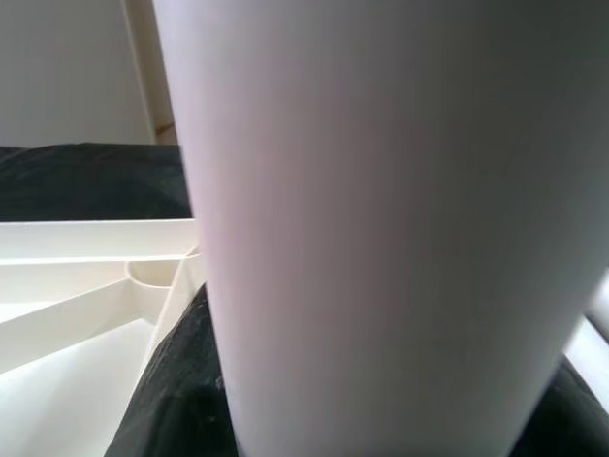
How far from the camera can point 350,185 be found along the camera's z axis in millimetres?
44

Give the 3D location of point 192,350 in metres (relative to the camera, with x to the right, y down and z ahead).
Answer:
(-0.018, 0.020, 0.063)

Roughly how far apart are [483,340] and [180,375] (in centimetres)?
4.4

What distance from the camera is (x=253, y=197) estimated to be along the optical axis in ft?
0.163

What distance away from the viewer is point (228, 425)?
0.200 feet

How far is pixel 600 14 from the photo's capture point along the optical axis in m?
0.038

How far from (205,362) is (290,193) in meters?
0.032

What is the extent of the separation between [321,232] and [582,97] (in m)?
0.031

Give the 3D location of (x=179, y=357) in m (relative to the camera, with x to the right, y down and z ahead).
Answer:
(-0.020, 0.020, 0.062)

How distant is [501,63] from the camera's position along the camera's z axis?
40mm

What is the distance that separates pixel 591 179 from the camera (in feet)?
0.147

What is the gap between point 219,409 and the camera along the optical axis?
0.196 feet

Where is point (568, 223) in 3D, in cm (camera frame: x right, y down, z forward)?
(3.2, -0.1, 4.7)

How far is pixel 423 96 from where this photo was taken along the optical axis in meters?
0.040

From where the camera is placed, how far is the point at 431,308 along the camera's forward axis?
0.166 feet

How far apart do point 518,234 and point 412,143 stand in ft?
0.058
